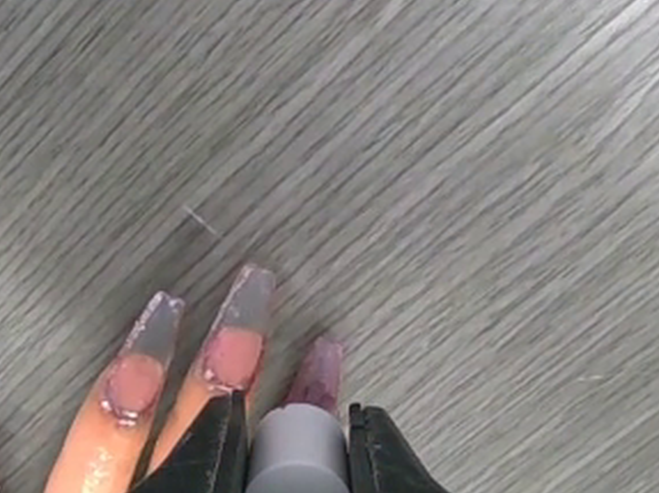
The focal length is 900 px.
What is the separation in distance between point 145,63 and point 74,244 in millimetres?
38

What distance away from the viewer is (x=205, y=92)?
0.534 ft

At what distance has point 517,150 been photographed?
16.6 cm

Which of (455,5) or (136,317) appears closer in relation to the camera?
(455,5)

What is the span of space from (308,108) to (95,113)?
39 millimetres

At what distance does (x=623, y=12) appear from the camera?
0.158 metres

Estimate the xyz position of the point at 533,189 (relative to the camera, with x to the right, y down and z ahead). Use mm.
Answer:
(38, -10, 169)

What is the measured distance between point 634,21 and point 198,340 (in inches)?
3.92

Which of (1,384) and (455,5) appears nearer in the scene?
(455,5)

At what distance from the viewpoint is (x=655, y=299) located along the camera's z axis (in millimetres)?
177

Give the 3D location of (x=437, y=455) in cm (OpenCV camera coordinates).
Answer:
(2.3, 4.5, 19.0)

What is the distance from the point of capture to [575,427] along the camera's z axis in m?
0.188

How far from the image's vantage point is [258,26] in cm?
15.9

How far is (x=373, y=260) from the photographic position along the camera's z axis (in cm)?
17.4

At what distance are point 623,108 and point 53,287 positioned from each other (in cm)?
11.2

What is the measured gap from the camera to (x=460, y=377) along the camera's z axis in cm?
18.4

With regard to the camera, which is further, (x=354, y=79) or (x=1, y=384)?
(x=1, y=384)

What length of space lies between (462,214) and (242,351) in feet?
0.160

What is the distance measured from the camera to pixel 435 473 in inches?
7.57

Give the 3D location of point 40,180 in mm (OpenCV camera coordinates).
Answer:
(-54, -12, 168)

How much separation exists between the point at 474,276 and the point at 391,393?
30mm
